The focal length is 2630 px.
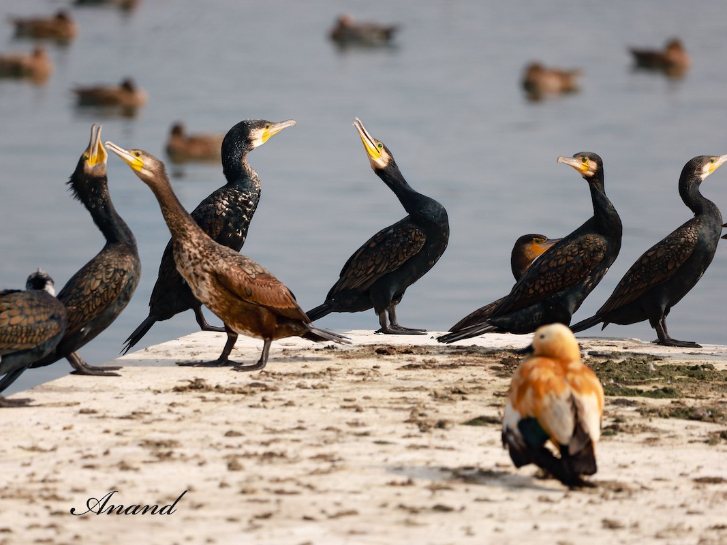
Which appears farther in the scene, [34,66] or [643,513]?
[34,66]

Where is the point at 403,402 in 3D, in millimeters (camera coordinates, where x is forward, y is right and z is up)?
(13851, 208, -684)

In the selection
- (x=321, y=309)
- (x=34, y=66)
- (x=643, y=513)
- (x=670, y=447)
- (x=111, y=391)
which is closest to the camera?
(x=643, y=513)

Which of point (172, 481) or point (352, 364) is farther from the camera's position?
point (352, 364)

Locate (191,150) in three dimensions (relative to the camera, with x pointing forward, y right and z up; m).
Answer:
(48.76, -3.18, 2.27)

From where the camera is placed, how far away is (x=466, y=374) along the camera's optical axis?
15577mm

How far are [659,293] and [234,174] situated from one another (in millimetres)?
3043

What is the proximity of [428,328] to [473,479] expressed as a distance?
14.5 meters

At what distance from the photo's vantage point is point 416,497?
10.5m

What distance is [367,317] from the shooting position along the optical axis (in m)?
27.3

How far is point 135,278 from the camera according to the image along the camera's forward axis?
15.1m

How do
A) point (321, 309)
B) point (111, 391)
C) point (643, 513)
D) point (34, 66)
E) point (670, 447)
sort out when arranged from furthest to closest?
point (34, 66)
point (321, 309)
point (111, 391)
point (670, 447)
point (643, 513)

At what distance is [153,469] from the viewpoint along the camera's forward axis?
11166 millimetres

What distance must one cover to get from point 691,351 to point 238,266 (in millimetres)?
3829

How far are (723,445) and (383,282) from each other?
6.34 m

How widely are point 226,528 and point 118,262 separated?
545 centimetres

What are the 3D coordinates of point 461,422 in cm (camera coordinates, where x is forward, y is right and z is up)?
(1292, 48, -74)

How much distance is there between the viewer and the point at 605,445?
40.1 ft

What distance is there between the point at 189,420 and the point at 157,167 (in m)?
3.06

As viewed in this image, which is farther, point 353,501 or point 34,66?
point 34,66

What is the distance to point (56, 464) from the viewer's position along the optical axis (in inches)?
449

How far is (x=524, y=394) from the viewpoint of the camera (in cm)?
1073

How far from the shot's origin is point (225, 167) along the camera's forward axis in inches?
727
